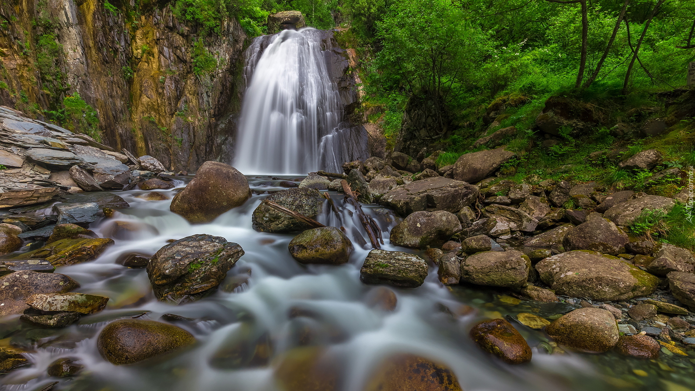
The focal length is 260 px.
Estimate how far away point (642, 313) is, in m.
2.861
